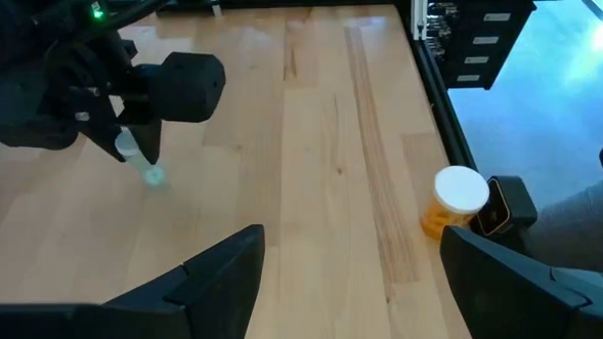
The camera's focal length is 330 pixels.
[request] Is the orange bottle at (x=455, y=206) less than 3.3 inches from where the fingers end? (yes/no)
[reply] No.
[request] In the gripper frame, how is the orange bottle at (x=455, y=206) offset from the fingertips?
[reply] Right by 3.8 inches / down by 2.0 inches / forward by 6.0 inches.
